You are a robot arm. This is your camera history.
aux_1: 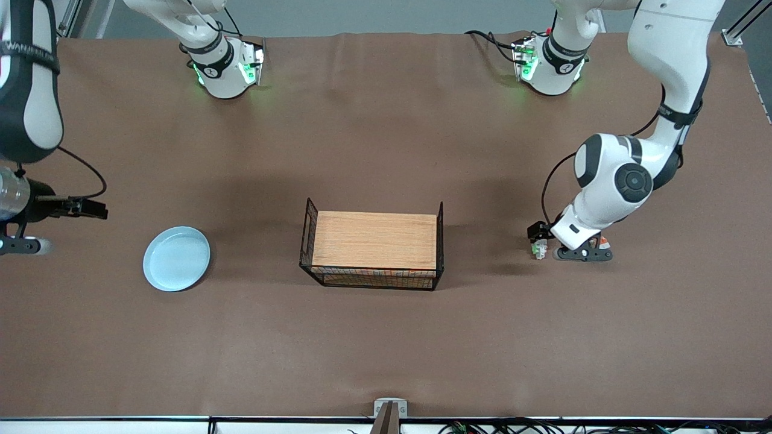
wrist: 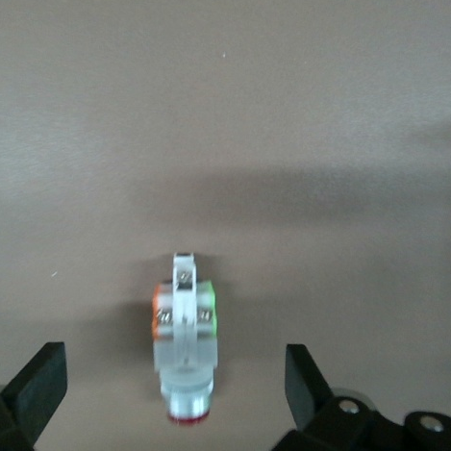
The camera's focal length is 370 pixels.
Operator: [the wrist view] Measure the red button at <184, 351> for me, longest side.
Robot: 8.3 centimetres.
